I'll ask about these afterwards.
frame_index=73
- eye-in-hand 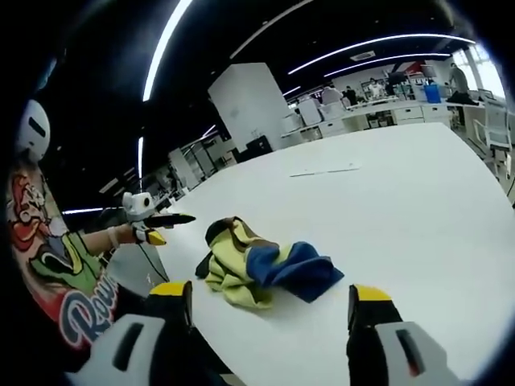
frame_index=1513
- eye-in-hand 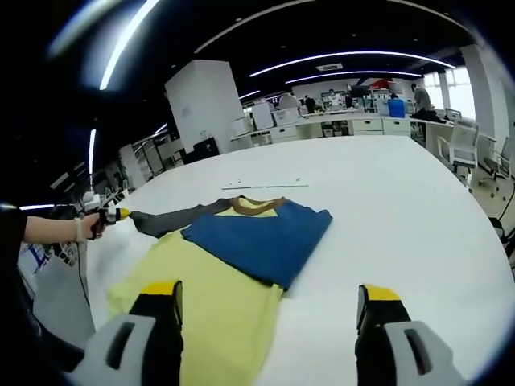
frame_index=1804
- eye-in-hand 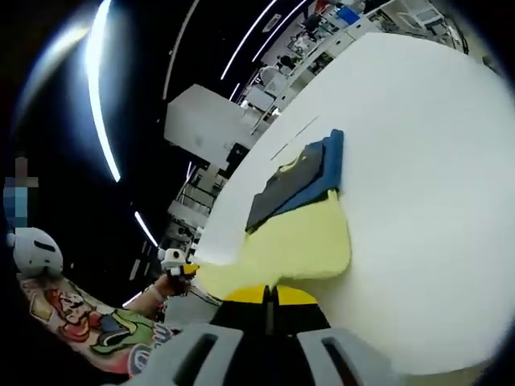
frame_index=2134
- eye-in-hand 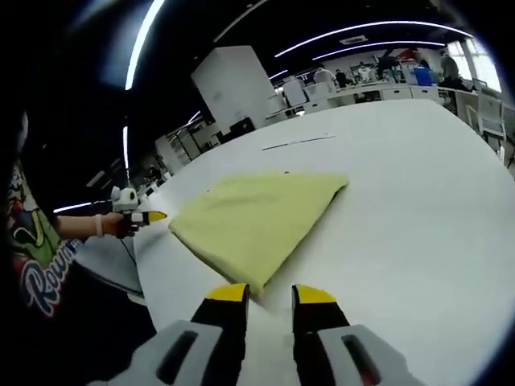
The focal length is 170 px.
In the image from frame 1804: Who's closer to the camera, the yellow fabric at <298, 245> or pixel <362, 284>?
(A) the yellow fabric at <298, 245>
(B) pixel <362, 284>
(B)
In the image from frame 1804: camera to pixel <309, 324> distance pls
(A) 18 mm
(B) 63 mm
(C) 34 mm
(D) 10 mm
(B)
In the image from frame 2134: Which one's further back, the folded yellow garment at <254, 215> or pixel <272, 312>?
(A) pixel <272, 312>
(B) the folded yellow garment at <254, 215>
(B)
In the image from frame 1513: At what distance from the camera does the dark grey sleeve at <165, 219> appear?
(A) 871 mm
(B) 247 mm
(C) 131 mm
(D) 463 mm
(D)
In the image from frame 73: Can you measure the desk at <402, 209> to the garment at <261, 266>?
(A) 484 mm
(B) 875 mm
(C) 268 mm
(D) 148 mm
(C)
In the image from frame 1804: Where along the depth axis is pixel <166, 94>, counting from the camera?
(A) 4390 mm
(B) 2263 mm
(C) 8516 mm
(B)
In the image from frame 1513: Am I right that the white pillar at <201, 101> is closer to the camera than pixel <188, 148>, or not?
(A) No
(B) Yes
(B)
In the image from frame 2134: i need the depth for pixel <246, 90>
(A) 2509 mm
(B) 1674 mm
(A)
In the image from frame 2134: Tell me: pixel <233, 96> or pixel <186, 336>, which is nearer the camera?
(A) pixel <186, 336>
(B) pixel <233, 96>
(A)
